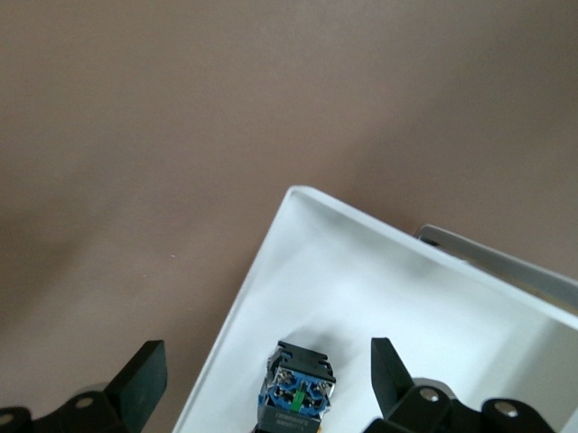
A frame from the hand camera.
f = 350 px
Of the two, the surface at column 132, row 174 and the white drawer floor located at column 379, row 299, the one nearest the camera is the white drawer floor located at column 379, row 299.
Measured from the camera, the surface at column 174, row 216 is 0.340 meters away.
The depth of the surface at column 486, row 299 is 0.204 meters.
